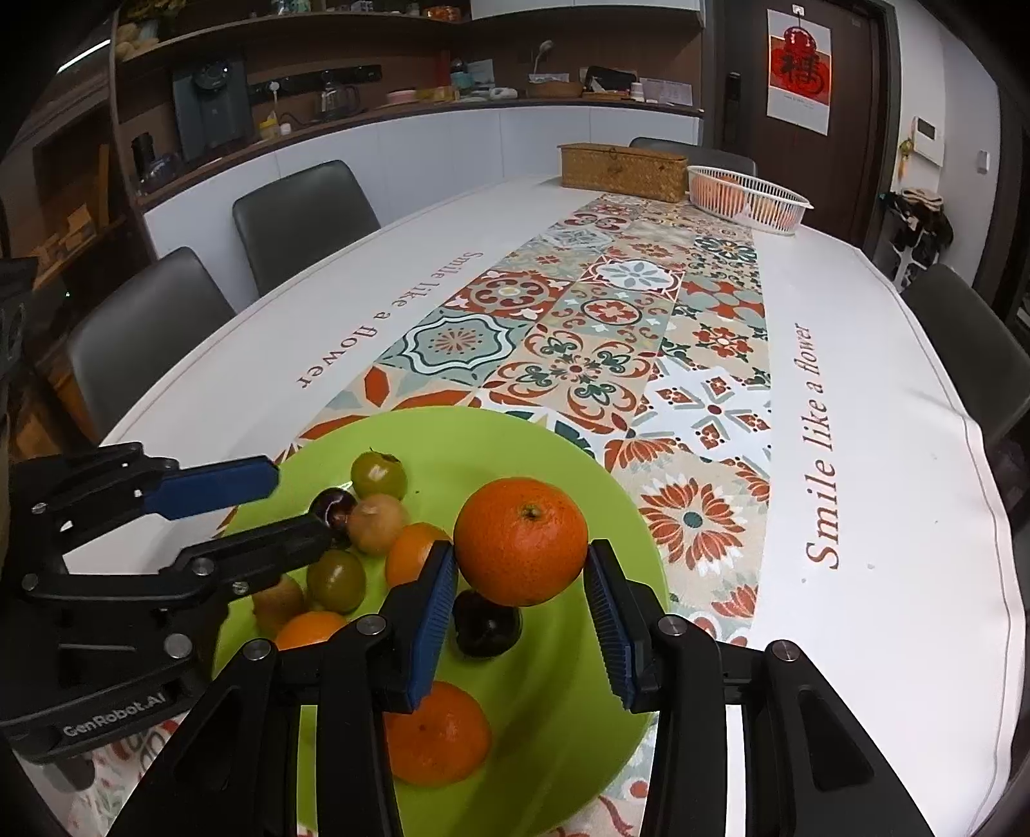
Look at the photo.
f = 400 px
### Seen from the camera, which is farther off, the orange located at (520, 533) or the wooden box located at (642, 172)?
The wooden box

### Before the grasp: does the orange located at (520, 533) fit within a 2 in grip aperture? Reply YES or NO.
YES

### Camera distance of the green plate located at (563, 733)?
Approximately 0.114 m

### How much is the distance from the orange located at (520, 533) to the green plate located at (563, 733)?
Approximately 0.082 m

